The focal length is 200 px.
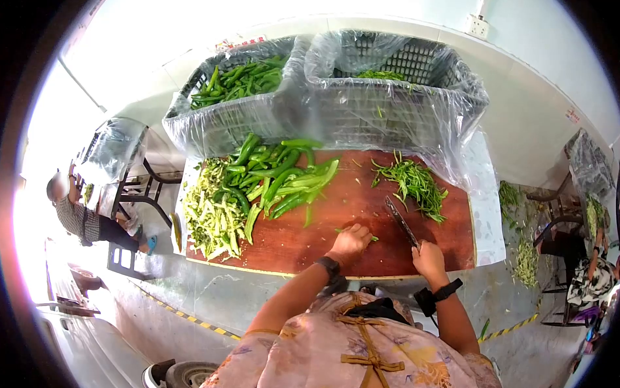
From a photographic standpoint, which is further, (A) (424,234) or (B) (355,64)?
(B) (355,64)

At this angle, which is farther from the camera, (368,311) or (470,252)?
(470,252)

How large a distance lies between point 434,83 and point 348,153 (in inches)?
18.98

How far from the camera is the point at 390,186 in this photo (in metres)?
0.590

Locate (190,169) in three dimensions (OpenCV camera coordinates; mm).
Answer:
(-507, -108, 736)

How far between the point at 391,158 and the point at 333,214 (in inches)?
10.77

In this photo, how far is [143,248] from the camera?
142.3 cm

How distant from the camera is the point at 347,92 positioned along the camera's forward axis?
423 millimetres

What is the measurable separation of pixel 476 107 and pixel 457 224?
363mm

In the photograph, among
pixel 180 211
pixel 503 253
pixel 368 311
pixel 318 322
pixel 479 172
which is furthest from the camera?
pixel 180 211

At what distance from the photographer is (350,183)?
24.01 inches

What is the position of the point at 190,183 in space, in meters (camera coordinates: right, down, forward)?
(-0.491, -0.048, 0.719)

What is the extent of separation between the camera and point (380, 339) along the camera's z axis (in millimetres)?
218

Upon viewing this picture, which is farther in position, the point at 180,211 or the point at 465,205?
the point at 180,211

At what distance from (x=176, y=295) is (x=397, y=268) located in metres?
1.622

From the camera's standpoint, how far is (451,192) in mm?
534

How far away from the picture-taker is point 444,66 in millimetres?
512

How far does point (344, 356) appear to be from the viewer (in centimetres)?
17.7

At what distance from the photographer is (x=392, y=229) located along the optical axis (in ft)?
1.776

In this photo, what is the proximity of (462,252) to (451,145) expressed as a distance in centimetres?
32.4

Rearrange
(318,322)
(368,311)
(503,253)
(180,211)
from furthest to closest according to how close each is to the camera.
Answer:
(180,211)
(503,253)
(368,311)
(318,322)

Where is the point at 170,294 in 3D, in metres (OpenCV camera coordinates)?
(-1.181, 0.796, 1.206)

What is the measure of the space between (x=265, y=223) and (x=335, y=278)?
273 mm
